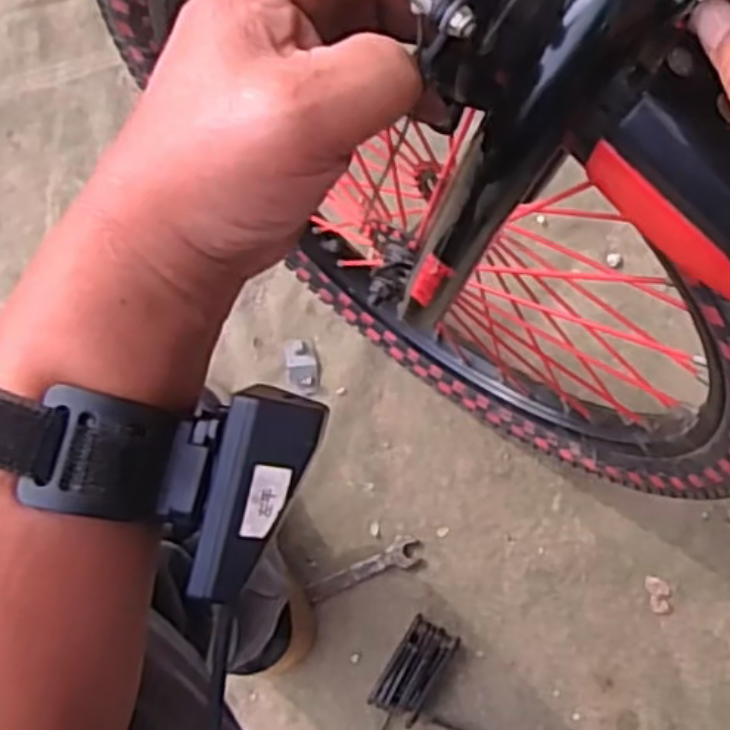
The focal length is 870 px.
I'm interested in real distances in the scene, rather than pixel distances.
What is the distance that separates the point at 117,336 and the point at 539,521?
1.829ft

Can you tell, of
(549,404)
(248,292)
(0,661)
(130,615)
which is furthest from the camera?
(248,292)

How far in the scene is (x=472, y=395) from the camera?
28.54 inches

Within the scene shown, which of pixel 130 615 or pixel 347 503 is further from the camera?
pixel 347 503

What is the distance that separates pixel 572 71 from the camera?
0.890 ft

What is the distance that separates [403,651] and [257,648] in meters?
0.131

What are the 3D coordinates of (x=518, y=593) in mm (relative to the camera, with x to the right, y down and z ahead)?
(138, 201, 753)

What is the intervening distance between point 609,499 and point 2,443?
0.581 metres

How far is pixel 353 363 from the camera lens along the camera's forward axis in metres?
0.795

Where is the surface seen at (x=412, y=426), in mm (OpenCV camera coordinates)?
(47, 56, 782)

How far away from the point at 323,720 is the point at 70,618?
0.563 m

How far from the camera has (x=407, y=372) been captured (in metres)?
0.782

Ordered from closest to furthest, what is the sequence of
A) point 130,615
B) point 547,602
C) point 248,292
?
point 130,615 < point 547,602 < point 248,292

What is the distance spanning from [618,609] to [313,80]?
2.029 ft

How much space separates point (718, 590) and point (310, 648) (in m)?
0.361

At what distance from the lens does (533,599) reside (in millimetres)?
749

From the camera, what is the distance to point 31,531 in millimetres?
263

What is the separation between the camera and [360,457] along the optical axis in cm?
79.1

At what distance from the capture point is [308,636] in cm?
78.4

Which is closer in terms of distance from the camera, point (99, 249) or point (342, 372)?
point (99, 249)

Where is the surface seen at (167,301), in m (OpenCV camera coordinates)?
(-0.057, -0.019, 0.272)

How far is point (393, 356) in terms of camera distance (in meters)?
0.756
